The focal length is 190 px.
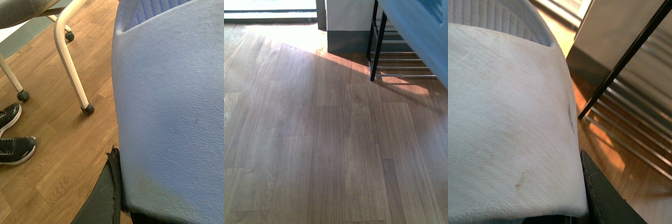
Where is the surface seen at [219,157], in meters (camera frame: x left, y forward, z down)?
(-0.036, 0.063, 0.015)

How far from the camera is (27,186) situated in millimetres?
665

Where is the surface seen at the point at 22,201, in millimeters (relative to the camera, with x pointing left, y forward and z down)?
(313, 633, 313)

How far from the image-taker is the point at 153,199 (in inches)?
2.52

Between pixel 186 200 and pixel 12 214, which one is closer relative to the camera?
pixel 186 200

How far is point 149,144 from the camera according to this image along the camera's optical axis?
67mm

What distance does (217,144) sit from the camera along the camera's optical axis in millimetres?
64

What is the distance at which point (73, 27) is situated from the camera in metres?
1.363

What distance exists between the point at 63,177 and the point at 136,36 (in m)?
0.648

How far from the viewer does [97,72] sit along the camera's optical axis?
92.9 cm

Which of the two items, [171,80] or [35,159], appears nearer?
[171,80]

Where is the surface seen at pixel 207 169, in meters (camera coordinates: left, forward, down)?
(-0.032, 0.062, 0.019)

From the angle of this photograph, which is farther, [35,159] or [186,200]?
[35,159]

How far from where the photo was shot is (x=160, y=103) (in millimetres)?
64

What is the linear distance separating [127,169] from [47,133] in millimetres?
770

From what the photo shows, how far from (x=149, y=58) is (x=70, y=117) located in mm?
757

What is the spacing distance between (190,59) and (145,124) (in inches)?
1.02

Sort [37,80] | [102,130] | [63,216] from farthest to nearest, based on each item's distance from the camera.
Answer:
[37,80]
[102,130]
[63,216]

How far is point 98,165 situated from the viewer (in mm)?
625

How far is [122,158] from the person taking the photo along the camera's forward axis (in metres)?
0.076

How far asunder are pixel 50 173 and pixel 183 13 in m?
0.699

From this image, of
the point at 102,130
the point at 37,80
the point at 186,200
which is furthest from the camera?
the point at 37,80

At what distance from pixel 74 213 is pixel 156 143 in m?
0.591
